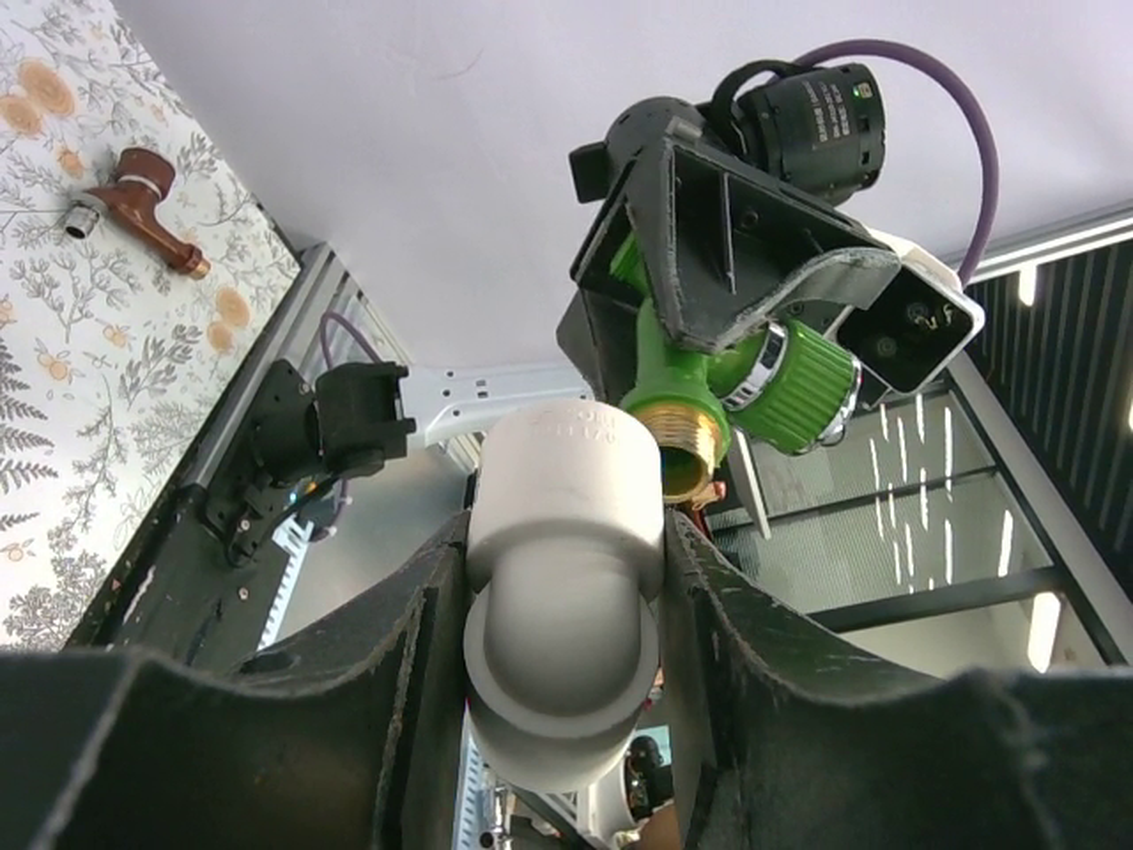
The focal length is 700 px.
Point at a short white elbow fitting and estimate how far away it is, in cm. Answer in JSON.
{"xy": [569, 514], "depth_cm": 11.5}
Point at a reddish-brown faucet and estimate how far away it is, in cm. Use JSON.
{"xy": [144, 176], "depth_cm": 52.9}
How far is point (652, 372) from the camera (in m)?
0.180
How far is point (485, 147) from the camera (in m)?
0.740
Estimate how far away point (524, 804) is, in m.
0.915
